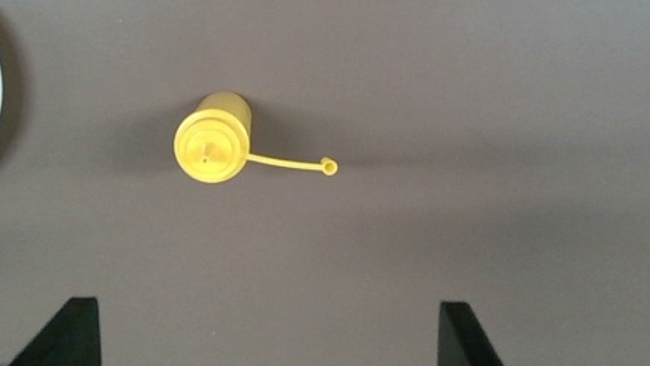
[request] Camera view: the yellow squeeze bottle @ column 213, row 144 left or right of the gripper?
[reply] left
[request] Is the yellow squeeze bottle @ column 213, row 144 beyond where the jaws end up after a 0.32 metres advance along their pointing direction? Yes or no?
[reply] no
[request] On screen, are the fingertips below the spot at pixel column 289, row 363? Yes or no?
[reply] no
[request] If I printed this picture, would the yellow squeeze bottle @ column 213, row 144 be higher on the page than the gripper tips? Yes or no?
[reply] yes
